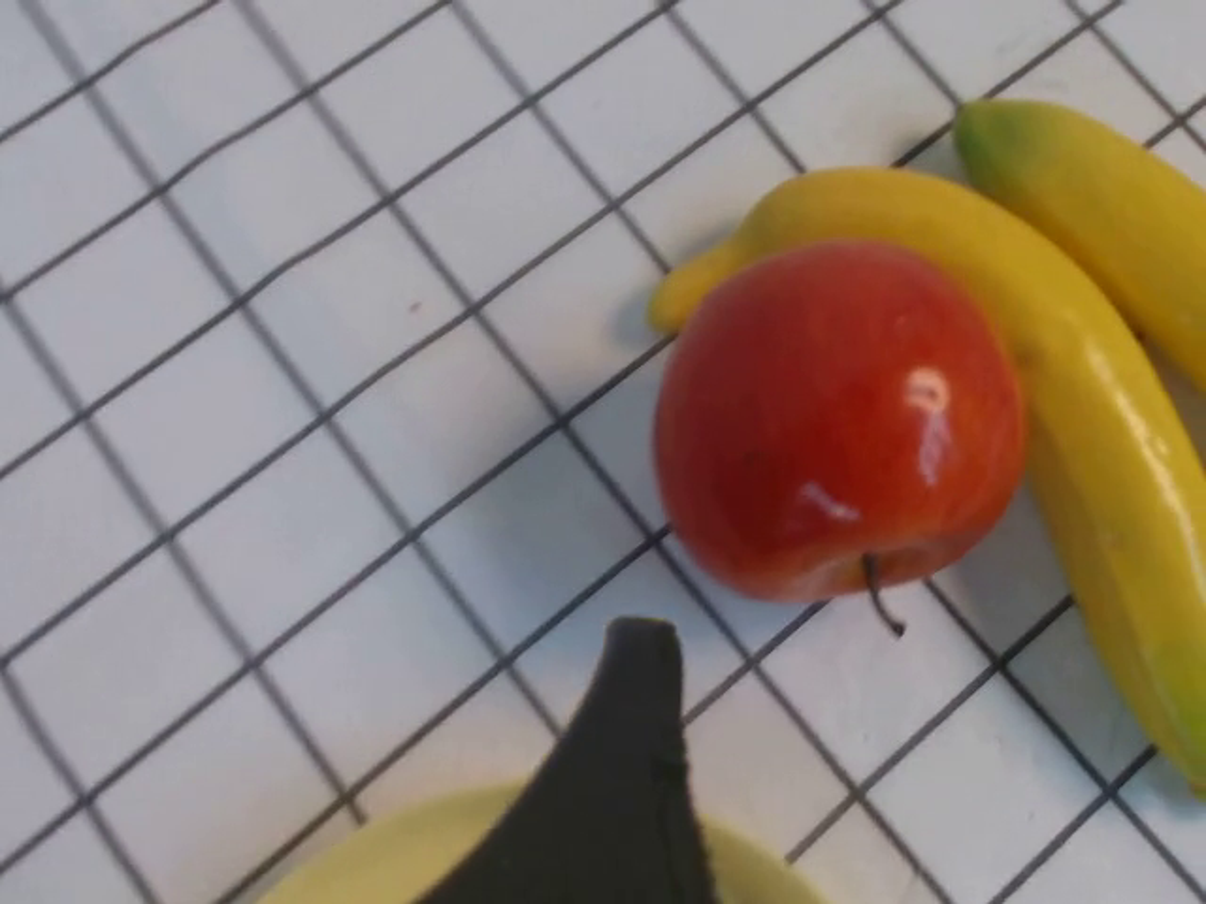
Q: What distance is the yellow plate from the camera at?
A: 269 millimetres
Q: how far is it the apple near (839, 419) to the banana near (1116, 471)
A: 80 millimetres
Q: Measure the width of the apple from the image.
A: 76 millimetres
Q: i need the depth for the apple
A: 220 millimetres
